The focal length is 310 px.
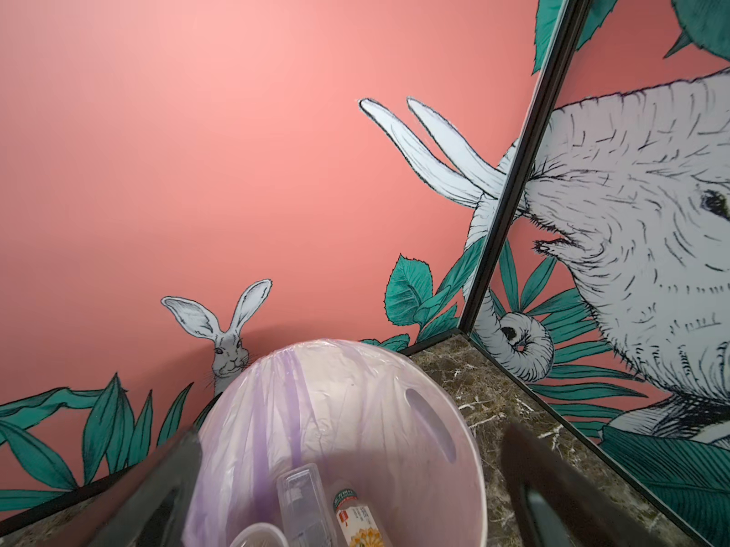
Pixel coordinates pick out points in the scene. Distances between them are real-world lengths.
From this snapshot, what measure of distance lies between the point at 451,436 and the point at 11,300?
52.6 centimetres

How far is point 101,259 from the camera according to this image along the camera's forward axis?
37.4 cm

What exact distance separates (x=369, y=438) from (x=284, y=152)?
1.353ft

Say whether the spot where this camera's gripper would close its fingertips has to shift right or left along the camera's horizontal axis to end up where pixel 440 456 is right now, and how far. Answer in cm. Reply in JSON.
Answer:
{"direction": "right", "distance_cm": 9.0}

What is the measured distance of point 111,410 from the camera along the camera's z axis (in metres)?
0.468

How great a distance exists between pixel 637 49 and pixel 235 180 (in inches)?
27.33

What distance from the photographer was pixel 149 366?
0.473 meters

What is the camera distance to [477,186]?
712mm

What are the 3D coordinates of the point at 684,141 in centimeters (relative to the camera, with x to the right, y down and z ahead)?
(50.8, -19.8, 51.5)

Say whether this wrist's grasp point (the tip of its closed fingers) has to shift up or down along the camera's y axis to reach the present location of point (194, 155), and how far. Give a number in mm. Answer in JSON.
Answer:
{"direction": "up", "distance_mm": 191}

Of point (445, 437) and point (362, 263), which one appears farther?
point (362, 263)

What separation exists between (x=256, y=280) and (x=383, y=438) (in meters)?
0.303

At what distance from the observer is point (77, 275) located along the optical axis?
36.6 cm

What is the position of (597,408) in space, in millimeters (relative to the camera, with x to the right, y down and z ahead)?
(508, 277, 714)

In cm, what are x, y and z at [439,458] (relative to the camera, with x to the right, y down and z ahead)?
(8.3, 19.7, 36.2)

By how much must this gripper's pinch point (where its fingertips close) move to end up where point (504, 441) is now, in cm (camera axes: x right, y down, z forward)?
(4.9, 0.0, 0.3)

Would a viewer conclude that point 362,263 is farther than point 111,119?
Yes

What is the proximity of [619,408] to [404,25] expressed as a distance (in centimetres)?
80.0

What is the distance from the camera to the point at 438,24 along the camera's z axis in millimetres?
482

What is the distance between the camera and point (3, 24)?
0.825ft

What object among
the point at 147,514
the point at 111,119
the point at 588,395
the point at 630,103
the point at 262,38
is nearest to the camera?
the point at 147,514

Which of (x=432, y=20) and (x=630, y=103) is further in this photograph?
(x=630, y=103)

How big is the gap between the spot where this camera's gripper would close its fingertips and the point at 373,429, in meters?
0.386

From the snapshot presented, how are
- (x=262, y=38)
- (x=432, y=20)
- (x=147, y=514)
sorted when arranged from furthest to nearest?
(x=432, y=20), (x=262, y=38), (x=147, y=514)

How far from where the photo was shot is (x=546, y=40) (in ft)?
2.000

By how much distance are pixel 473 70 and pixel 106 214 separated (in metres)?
0.614

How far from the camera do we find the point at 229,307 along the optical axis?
1.665ft
